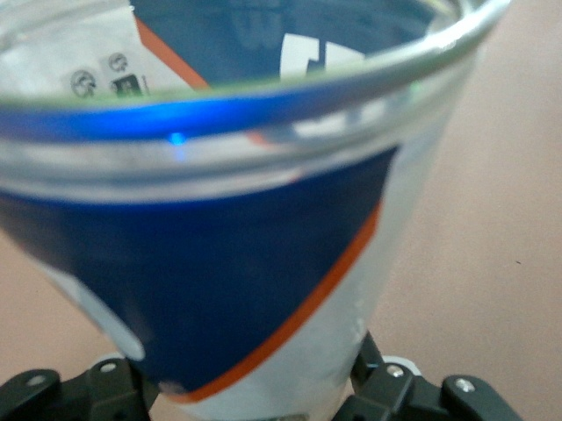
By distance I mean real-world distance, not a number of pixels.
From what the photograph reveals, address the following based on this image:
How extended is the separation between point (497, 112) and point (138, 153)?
0.426m

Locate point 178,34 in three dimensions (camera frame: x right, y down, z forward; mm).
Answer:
(-57, -98, 185)

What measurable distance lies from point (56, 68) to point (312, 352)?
18.8cm

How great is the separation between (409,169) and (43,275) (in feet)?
0.993

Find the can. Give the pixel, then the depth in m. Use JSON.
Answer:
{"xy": [238, 264], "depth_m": 0.100}

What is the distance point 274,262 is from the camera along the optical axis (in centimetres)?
10.4

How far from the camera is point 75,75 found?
0.178 meters

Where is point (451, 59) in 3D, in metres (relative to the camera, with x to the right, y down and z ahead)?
(0.148, -0.137, 0.298)

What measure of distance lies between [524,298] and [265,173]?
0.753 ft

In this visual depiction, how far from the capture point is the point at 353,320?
0.557 ft

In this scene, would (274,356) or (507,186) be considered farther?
(507,186)

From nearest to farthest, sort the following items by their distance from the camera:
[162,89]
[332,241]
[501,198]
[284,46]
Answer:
[332,241] → [162,89] → [284,46] → [501,198]

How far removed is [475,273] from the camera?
25.9 cm

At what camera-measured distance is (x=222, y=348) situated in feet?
0.341

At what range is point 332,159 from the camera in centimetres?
13.5

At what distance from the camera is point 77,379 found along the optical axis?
0.099m

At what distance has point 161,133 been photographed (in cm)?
13.2

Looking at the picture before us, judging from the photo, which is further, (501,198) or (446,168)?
(446,168)
